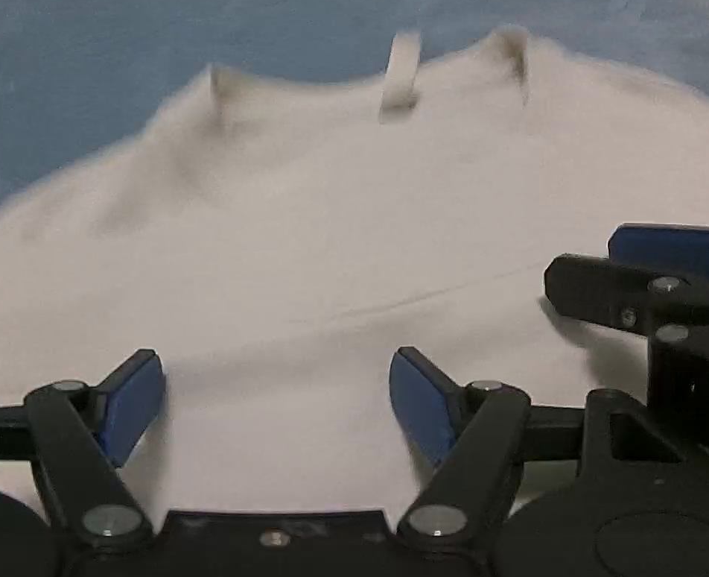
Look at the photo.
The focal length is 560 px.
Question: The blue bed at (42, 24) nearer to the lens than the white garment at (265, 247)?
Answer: No.

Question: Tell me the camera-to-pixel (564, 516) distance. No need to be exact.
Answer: 3 inches.

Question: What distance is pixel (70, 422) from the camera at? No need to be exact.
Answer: 3 inches.

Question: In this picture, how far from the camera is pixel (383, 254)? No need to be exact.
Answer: 7 inches.

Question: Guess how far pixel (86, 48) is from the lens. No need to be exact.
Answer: 11 inches.

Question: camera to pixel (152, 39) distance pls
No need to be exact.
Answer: 11 inches.

